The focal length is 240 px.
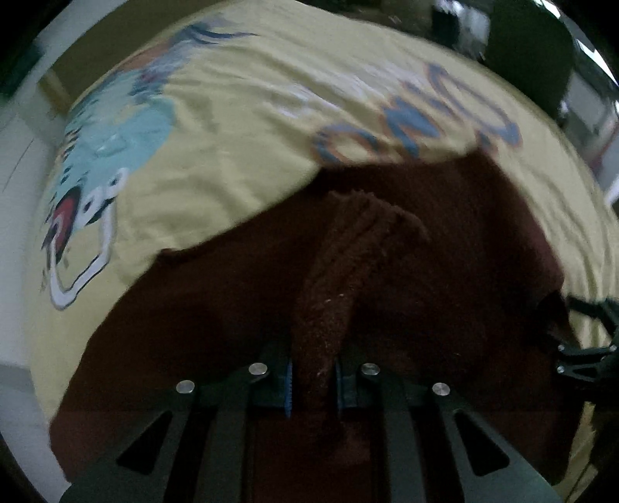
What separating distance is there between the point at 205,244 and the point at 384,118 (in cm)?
23.4

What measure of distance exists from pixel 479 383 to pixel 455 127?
27.1cm

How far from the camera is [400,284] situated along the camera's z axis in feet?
0.47

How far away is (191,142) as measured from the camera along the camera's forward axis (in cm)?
26.3

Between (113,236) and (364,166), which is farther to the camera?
(113,236)

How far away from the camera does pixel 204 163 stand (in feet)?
0.78

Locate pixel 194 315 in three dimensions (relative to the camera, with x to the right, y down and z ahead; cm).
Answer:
(-8.9, 4.2, 16.5)

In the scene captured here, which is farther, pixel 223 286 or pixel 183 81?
pixel 183 81

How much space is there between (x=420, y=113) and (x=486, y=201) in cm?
15.1

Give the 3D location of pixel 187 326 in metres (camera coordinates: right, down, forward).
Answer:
(-0.096, 0.051, 0.163)

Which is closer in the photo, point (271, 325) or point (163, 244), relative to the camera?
point (271, 325)

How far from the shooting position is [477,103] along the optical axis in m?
0.24

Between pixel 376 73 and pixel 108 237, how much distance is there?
46.4 centimetres

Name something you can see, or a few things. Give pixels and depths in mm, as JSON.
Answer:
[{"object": "dark maroon knit garment", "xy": [444, 271], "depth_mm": 142}, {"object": "yellow printed sheet", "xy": [216, 154], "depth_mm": 242}]

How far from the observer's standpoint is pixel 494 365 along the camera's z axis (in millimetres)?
113

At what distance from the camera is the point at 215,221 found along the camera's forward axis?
0.673 feet

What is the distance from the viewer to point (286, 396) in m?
0.07

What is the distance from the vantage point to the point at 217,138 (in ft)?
0.83
